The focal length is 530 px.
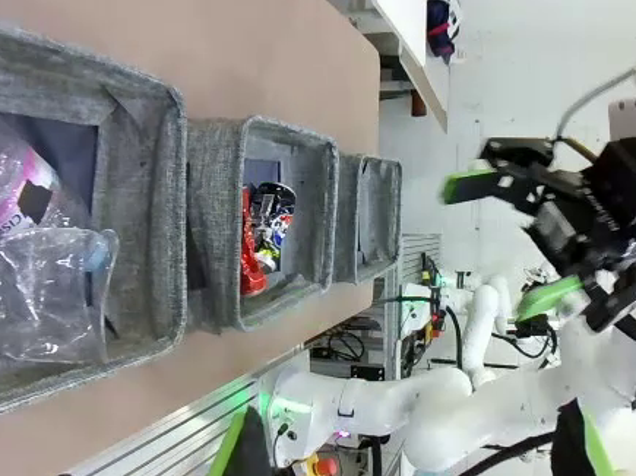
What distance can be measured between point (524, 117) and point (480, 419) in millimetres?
3059

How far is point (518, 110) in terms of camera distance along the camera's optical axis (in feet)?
11.338

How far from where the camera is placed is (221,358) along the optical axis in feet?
2.099

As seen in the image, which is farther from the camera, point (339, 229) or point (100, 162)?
point (339, 229)

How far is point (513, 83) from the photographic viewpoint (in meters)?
3.462

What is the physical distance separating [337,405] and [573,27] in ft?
10.709

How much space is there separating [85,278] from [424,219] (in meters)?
3.452

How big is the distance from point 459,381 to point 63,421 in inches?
30.16

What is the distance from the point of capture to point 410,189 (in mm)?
3781

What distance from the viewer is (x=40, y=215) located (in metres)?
0.328

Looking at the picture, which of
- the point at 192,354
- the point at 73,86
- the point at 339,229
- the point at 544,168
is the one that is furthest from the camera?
the point at 339,229

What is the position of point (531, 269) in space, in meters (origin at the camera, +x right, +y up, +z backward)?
(1.462, -0.203, -3.440)

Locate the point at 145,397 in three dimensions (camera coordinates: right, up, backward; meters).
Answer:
(-0.179, -0.158, -0.506)

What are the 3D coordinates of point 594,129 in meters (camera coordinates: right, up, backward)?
(1.866, 0.785, -3.249)

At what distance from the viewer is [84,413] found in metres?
0.425

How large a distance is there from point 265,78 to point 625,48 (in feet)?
11.255

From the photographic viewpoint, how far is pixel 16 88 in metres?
0.340

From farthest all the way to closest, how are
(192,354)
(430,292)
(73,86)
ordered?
(430,292), (192,354), (73,86)

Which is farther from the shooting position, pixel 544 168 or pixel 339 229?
pixel 339 229

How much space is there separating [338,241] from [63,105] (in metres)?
0.536

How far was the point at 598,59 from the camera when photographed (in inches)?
125.92

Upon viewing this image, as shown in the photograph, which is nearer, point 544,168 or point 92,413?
point 544,168

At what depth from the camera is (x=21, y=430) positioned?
0.359 metres
